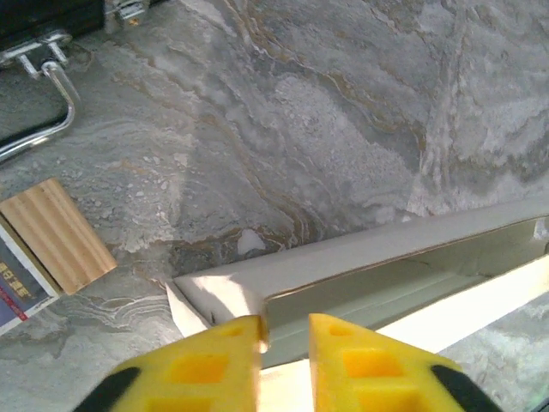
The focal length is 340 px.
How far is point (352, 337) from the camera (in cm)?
7.5
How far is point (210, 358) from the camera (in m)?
0.071
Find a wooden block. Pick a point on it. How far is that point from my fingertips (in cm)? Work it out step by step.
Where the fingertips would meet: pixel (283, 333), depth ≈ 9.3 cm
Wooden block: pixel (43, 214), depth ≈ 17.8 cm
Ahead = object depth - fingertip depth = 17.8 - 9.3 = 8.5 cm
Right of the fingertips ≈ -12.7 cm
Down from the fingertips ≈ -3.1 cm
Distance = √(ahead² + right² + down²) = √(8.5² + (-12.7)² + (-3.1)²) = 15.6 cm
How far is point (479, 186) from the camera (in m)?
0.370
